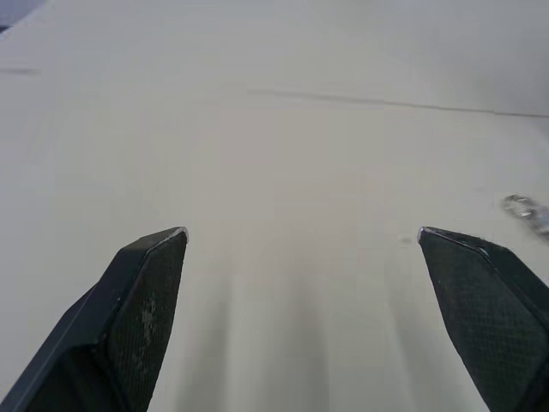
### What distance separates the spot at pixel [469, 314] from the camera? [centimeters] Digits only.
7.5

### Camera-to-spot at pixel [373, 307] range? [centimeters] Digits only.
15.5

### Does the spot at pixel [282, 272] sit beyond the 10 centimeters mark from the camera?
Yes

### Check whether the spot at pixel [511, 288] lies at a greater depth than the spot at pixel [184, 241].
No

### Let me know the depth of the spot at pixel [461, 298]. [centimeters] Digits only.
7.9

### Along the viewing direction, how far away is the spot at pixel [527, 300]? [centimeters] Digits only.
5.9

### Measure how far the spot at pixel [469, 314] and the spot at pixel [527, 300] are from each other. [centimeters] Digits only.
1.8

